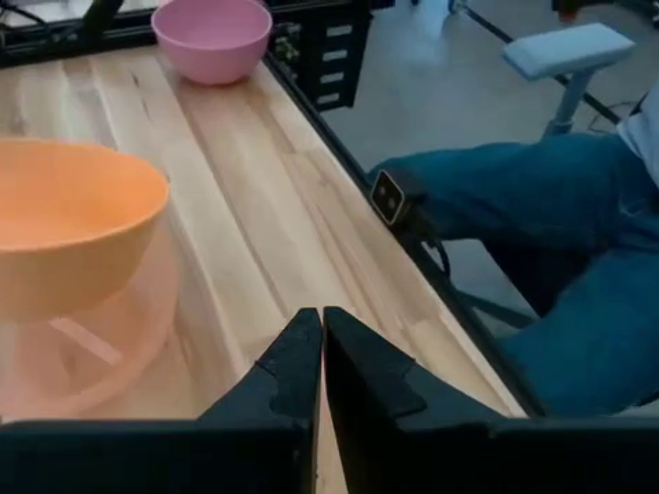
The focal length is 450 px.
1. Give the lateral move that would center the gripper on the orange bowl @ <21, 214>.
Close to 0.205 m to the left.
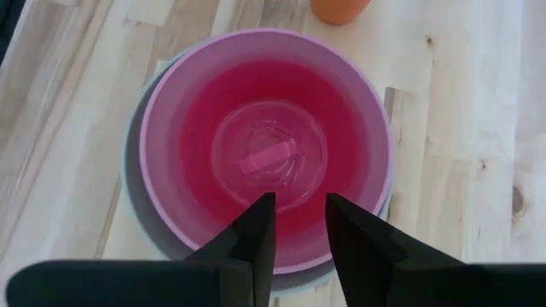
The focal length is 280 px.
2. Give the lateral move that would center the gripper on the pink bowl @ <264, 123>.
Close to 0.019 m to the left.
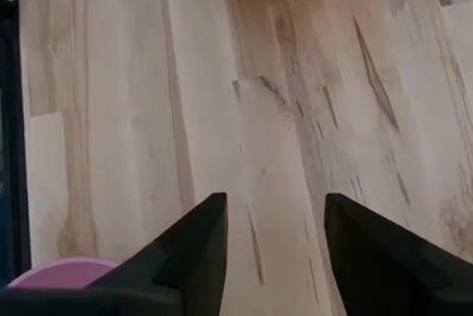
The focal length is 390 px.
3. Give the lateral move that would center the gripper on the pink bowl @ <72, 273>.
Close to 0.115 m to the left.
